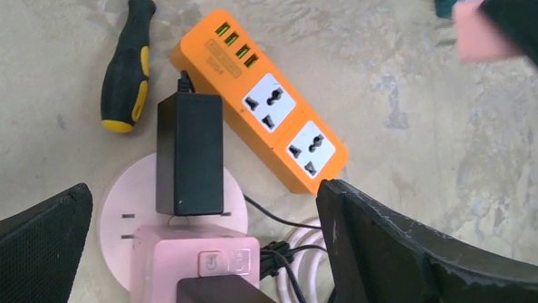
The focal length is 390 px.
Tallying items from right to left across the image, does the orange power strip get tallied before the black adapter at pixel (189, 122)?
A. yes
B. no
A
To wedge a folded napkin into the gap between the orange power strip and the black adapter, which side of the black adapter should it go against, from the camera's view: left or right?
A. left
B. right
B
